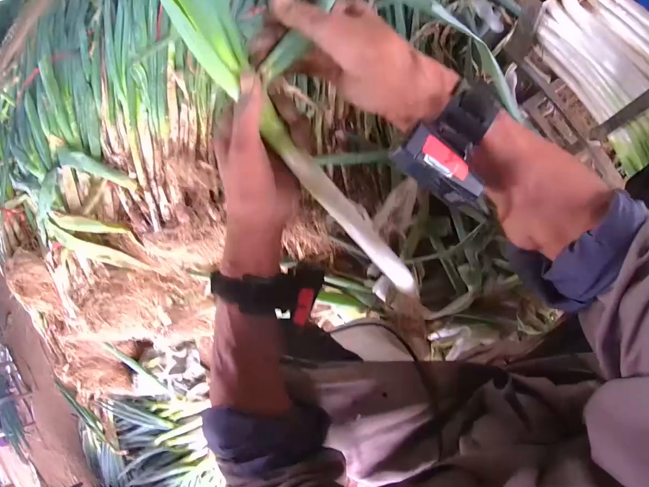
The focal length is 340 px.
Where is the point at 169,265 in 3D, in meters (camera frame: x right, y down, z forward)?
(-0.364, 0.051, 0.719)

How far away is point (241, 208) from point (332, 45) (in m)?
0.150

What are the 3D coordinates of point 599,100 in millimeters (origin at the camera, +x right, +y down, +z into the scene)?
(506, -273, 424)

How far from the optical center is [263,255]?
0.976 ft

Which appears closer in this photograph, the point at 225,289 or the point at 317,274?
the point at 225,289

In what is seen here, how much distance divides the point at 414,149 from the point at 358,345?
0.403 meters

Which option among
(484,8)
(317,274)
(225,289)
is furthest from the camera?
(484,8)

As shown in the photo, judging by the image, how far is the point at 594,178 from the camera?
20.3 centimetres

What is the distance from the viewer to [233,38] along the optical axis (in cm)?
24.4

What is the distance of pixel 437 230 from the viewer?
656 mm

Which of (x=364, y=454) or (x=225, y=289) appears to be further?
(x=364, y=454)

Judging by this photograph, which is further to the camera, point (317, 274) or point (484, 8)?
point (484, 8)

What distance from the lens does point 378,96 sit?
23.1 cm

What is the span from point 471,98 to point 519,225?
118 mm

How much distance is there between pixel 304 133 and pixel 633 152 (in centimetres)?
61.3

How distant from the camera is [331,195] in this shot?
1.116 feet

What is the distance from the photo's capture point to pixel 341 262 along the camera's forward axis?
0.742m

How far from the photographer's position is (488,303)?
621 mm

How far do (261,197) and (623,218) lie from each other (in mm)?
298

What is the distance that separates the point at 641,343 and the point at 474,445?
0.833ft

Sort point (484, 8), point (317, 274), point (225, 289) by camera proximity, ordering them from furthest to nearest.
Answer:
point (484, 8) > point (317, 274) > point (225, 289)

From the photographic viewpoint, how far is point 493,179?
0.232 meters

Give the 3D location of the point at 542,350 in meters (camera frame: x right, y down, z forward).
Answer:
(0.369, 0.192, 0.467)
